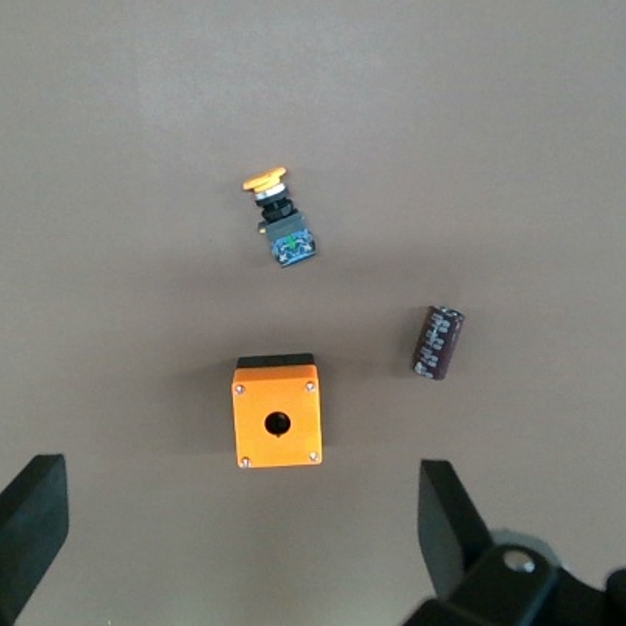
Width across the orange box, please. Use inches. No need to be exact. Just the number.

3

